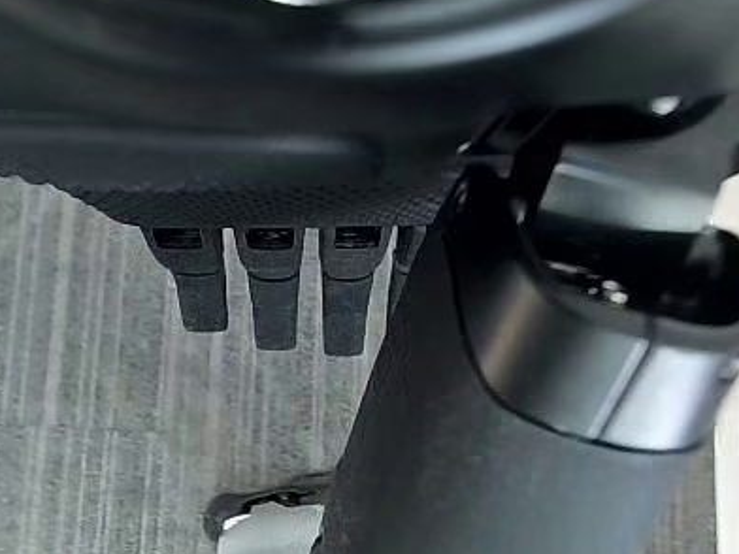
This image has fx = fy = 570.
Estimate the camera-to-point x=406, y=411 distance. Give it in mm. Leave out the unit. 69
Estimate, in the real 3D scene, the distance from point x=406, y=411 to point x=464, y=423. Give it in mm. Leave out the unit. 8
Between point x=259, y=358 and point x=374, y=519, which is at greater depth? point x=259, y=358
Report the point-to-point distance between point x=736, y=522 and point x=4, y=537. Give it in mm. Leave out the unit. 715
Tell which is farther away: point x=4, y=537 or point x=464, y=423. point x=4, y=537
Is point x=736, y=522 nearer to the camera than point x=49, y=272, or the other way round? point x=49, y=272
